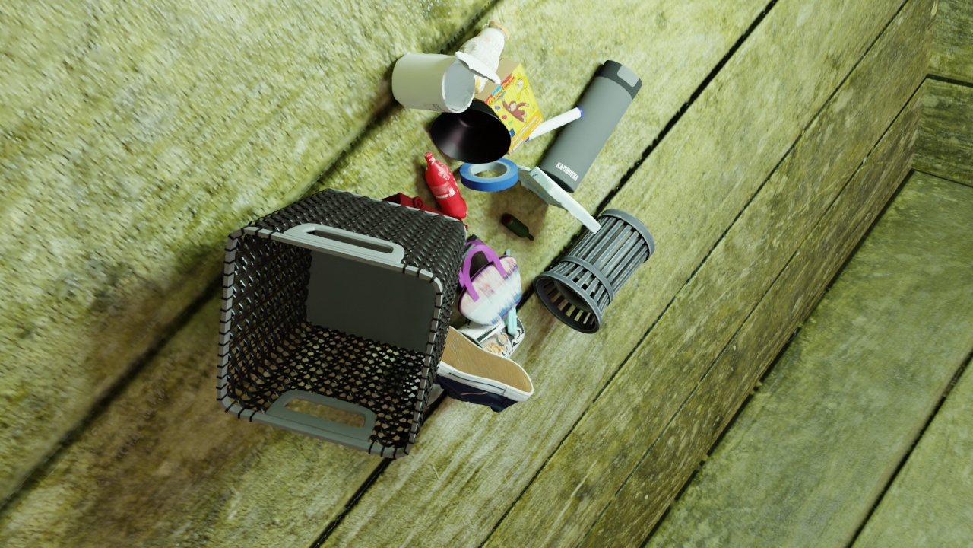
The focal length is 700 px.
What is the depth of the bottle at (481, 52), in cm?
104.2
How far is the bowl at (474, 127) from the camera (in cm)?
108.1
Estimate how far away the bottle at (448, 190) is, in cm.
111.7
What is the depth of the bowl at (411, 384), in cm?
125.8
